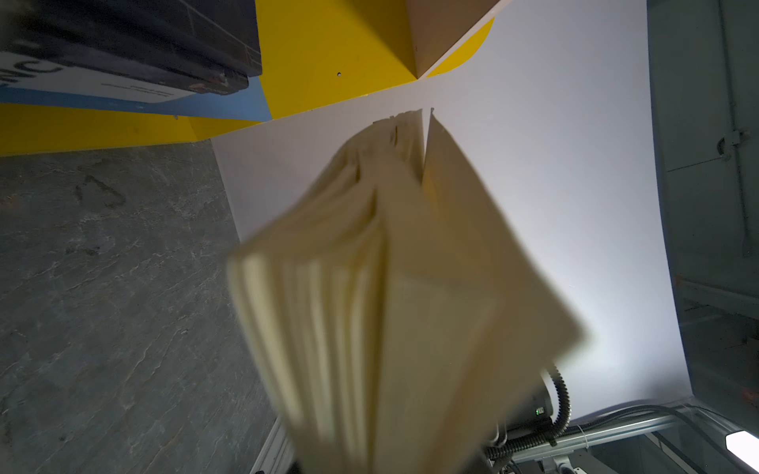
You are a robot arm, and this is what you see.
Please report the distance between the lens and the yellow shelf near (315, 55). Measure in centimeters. 41.7
